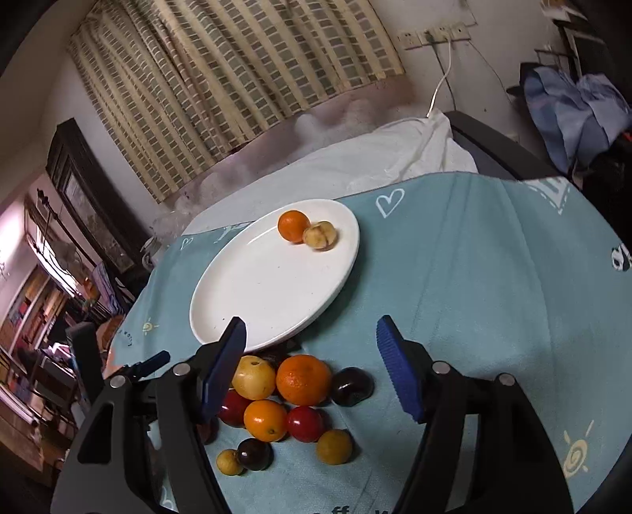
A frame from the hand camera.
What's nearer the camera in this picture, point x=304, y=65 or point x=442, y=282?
Point x=442, y=282.
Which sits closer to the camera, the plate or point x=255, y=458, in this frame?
Point x=255, y=458.
